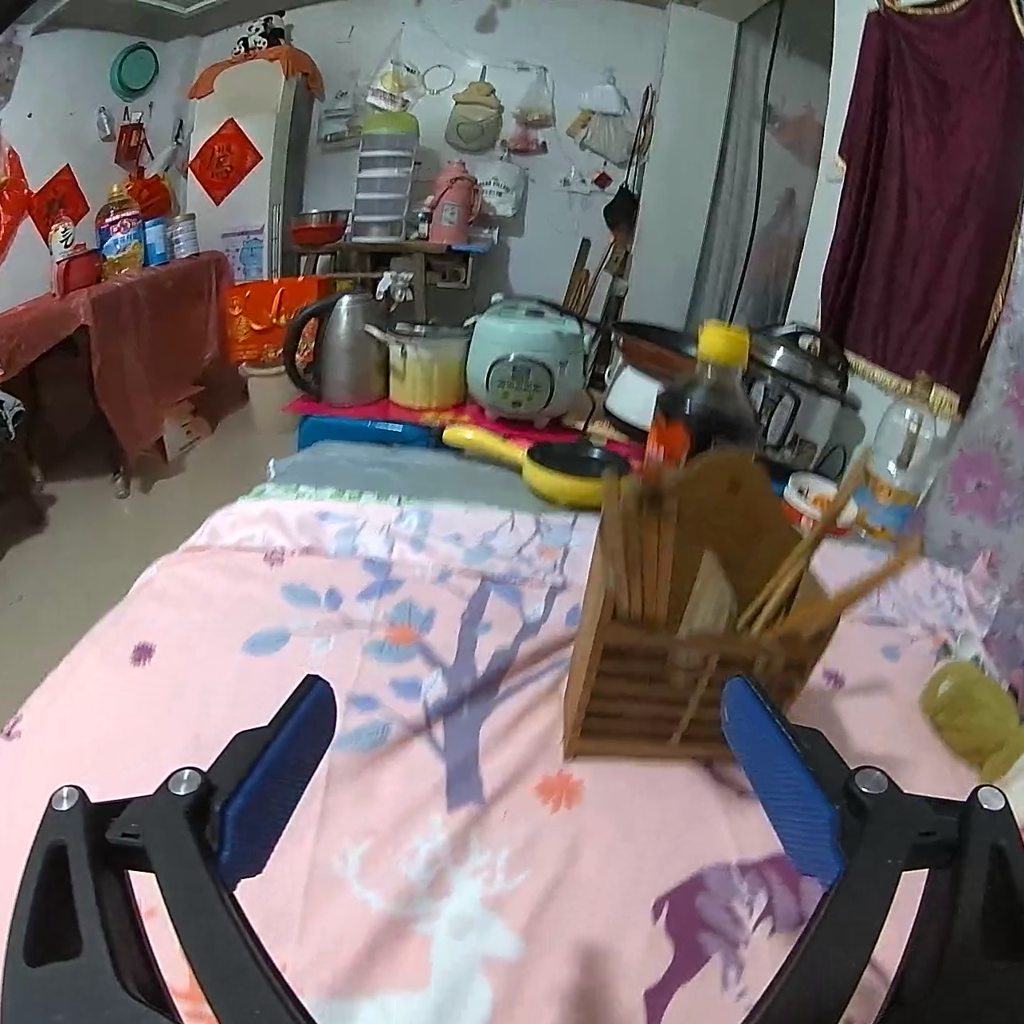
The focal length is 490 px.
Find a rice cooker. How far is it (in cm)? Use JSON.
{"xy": [526, 361], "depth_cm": 77.9}
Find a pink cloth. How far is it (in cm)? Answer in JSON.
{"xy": [592, 897], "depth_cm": 21.3}
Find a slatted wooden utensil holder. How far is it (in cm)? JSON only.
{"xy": [645, 684], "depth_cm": 26.7}
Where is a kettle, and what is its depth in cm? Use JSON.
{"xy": [344, 372], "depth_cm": 84.7}
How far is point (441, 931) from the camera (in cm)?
18.5
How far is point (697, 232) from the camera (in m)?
1.738
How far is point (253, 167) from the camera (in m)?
1.397
